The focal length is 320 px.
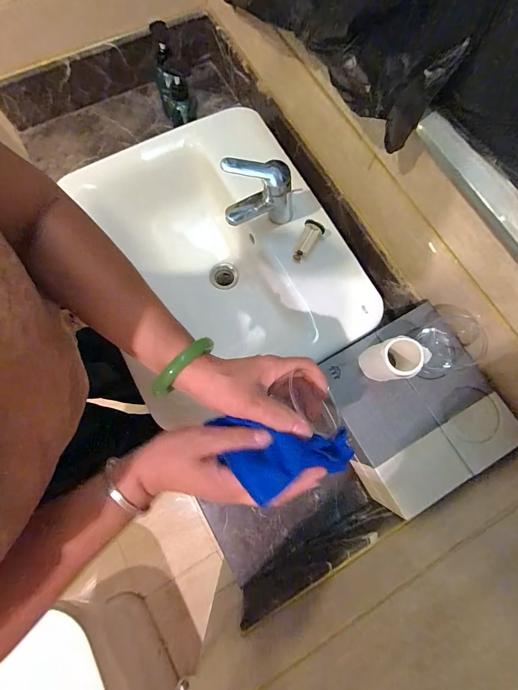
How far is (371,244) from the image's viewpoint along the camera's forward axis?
0.592m

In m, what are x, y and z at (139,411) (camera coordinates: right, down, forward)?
(-0.187, 0.104, 0.496)

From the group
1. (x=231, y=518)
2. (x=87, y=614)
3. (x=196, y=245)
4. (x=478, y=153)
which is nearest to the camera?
(x=478, y=153)

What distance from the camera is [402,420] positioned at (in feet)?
1.559

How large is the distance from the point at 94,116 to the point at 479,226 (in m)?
0.849

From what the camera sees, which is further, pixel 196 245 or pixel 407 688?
pixel 196 245

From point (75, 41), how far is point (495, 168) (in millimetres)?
859

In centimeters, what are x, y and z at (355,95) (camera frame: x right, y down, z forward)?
(11.7, -30.3, 38.6)

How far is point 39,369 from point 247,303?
47.4cm

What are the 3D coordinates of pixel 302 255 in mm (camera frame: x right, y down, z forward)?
(77, -158, 558)

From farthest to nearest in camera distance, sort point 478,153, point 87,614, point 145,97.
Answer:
point 87,614, point 145,97, point 478,153

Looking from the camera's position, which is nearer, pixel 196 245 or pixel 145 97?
pixel 196 245

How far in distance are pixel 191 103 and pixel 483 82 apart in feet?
1.826

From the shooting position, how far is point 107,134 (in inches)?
29.65

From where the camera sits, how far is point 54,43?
66.7 centimetres

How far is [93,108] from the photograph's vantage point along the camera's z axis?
0.749 m

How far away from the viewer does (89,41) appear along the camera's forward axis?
2.240ft

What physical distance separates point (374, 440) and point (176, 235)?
0.560 meters

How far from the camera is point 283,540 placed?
0.544 meters

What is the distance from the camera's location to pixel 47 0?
62.0 centimetres

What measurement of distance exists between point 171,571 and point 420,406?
1075 mm

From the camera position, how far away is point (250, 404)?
28.5 cm

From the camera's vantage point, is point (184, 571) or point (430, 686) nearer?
point (430, 686)
